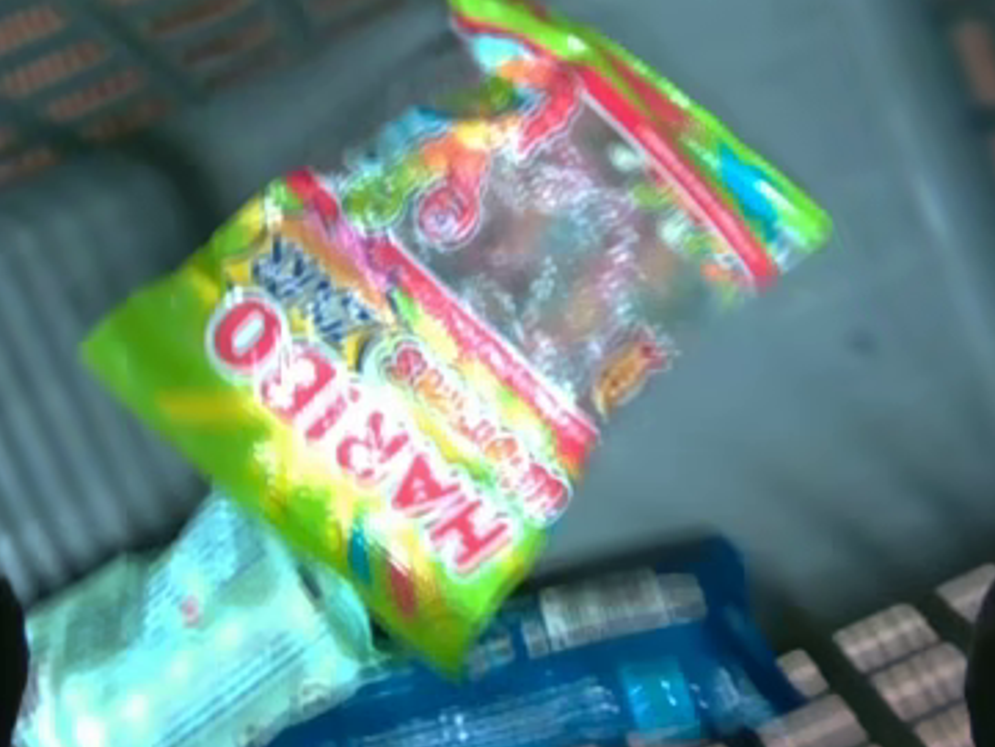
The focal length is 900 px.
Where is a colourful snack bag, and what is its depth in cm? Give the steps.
Pixel: (384, 354)
Opposite edges: (262, 515), (641, 70)
Size in the image = sqrt((641 - 262)**2 + (515 - 70)**2) = 585 px
Physical size ~ 17.0 cm
Depth = focal length * physical size / size in the image = 900 * 17.0 / 585 = 26.2 cm
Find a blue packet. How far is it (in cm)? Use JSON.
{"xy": [624, 654], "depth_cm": 26.0}
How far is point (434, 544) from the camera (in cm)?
26.1
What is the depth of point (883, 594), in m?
0.288
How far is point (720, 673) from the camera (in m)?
0.259
